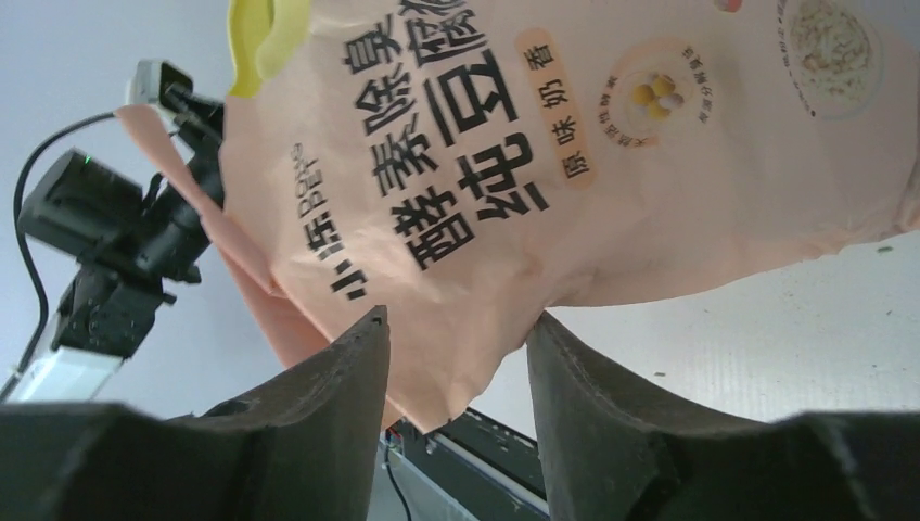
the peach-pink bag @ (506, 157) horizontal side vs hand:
right
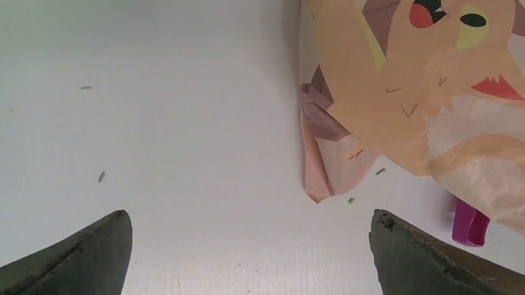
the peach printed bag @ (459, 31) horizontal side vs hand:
right
